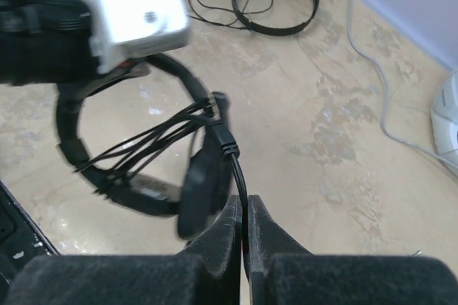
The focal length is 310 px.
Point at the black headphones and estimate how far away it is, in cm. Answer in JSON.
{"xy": [139, 192], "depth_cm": 29.2}
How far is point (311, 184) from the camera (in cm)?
50.1
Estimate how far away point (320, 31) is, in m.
0.584
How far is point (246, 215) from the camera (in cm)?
11.6
